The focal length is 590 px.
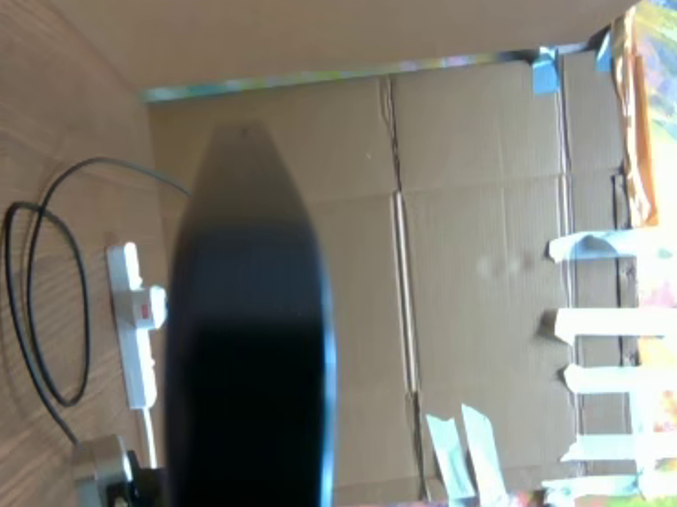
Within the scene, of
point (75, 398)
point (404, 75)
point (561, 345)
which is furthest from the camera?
point (561, 345)

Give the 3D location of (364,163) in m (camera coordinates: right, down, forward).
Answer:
(0.042, -0.164, 1.117)

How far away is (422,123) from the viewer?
1.125 metres

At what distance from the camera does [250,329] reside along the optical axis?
5.4 centimetres

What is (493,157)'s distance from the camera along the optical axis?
3.757ft

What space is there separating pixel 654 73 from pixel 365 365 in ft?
2.424

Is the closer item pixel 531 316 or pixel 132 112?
pixel 132 112

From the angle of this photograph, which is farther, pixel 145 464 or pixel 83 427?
pixel 145 464

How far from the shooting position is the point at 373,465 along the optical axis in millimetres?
1161

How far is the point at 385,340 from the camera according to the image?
114.5 centimetres

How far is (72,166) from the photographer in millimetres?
586

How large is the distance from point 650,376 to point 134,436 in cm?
98.5

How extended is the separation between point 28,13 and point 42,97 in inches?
2.97

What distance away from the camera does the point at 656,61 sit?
1176 millimetres

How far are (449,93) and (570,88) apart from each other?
215 millimetres

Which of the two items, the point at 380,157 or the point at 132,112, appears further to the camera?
the point at 380,157

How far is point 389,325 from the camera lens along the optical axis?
1144 mm

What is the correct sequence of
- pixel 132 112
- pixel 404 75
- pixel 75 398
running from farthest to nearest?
pixel 404 75, pixel 132 112, pixel 75 398

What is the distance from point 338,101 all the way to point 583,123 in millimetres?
443

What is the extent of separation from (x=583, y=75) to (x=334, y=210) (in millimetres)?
502

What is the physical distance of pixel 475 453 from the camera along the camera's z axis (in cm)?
118.5

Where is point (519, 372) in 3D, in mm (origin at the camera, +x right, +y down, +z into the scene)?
(337, 229, 1182)

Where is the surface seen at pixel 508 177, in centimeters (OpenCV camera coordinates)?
(30.3, -13.6, 115.1)
